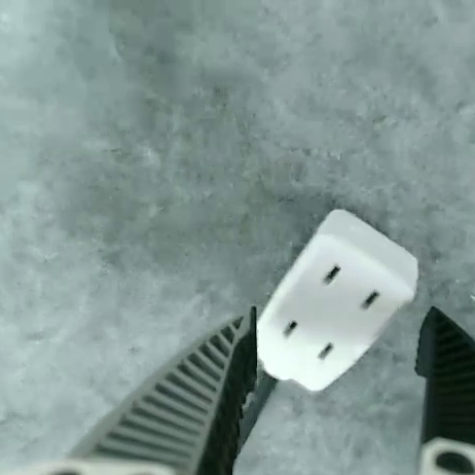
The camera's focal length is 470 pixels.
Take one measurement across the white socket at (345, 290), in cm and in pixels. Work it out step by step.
Real size: about 5.2 cm
Endpoints: (284, 379), (384, 236)
Size in the image = sqrt((384 - 284)^2 + (379 - 236)^2) = 174 px
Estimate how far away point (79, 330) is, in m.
0.150
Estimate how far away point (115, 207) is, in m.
0.132
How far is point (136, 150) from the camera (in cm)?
12.5
